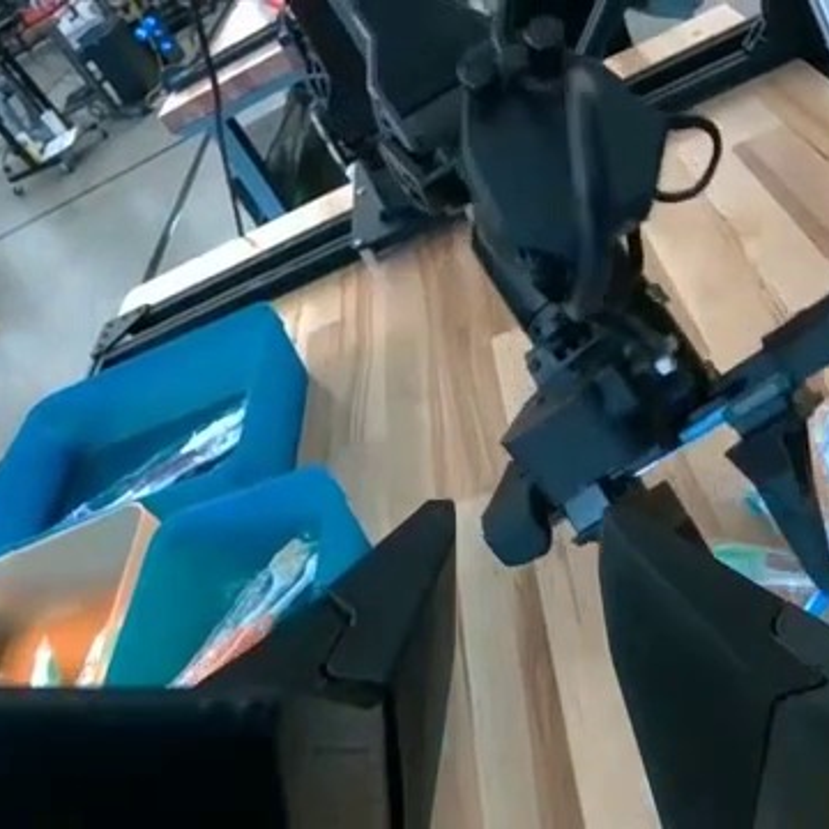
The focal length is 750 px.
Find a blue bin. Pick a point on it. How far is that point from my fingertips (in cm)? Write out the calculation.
Where the fingertips would meet: pixel (529, 551), depth ~ 11.0 cm
Blue bin: pixel (222, 537), depth ~ 46.0 cm
Forward = object depth - fingertip depth = 46.0 - 11.0 = 35.0 cm
Right of the fingertips ~ -15.7 cm
Down from the fingertips ~ 5.3 cm
Straight-line distance = sqrt(forward**2 + right**2 + down**2) = sqrt(35.0**2 + (-15.7)**2 + 5.3**2) = 38.7 cm
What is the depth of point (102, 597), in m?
0.525
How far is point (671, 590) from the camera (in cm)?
7.8
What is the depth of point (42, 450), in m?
0.645
